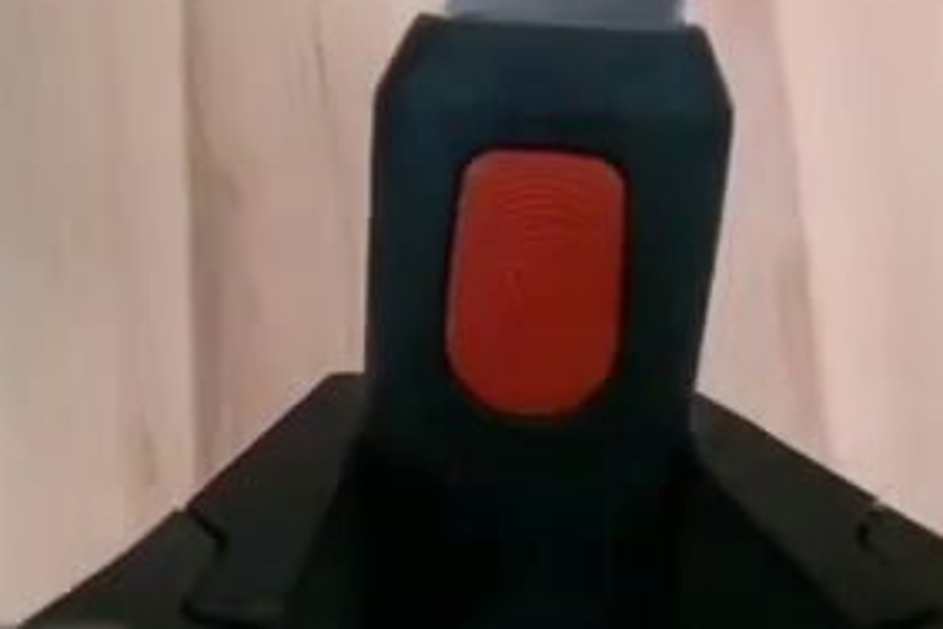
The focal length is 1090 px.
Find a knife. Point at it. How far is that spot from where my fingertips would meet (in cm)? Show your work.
Where the fingertips would meet: at (500, 430), depth: about 11.0 cm
Knife: at (550, 98), depth: about 7.7 cm
Forward = object depth - fingertip depth = 7.7 - 11.0 = -3.3 cm
Right of the fingertips: about 0.0 cm
Down from the fingertips: about -2.9 cm
Distance = sqrt(forward^2 + right^2 + down^2) = sqrt((-3.3)^2 + 0.0^2 + (-2.9)^2) = 4.4 cm
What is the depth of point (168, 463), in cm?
23.8
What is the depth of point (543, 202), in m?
0.077
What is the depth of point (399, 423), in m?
0.083
